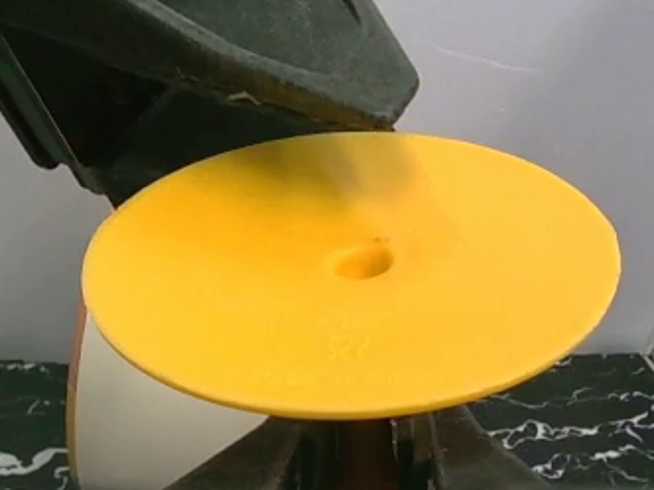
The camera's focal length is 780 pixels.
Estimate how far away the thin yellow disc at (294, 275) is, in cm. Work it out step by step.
Physical size ~ 7.2 cm
Edges: (83, 275), (619, 275)
Size in pixels = 619 - 83 = 536 px
Distance = focal length * physical size / size in pixels = 780 * 7.2 / 536 = 10.5 cm
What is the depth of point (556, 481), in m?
0.739
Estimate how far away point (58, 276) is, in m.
0.712
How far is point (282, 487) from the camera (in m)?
0.084
